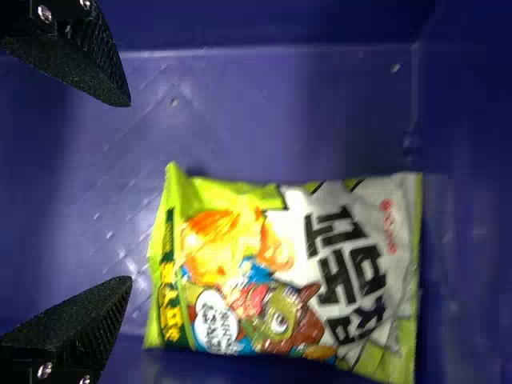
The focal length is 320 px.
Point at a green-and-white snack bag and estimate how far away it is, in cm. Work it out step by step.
Location: (279, 272)
Endpoints: (149, 267), (418, 278)
Apparent span = √((418 − 149)² + (278 − 267)²) = 269 px
Physical span ≈ 23.0 cm
Depth = focal length × physical span / apparent span = 320 × 23.0 / 269 = 27.4 cm
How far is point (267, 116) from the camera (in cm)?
32.0
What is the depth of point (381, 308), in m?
0.241
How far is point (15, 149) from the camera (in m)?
0.359
